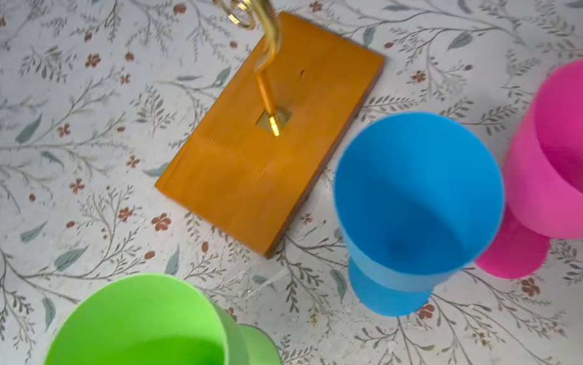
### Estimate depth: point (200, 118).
44.0 centimetres

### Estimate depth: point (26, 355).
37.5 centimetres

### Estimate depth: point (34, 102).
47.7 centimetres

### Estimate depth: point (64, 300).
38.9 centimetres

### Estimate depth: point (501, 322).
32.1 centimetres

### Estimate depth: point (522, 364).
30.6 centimetres

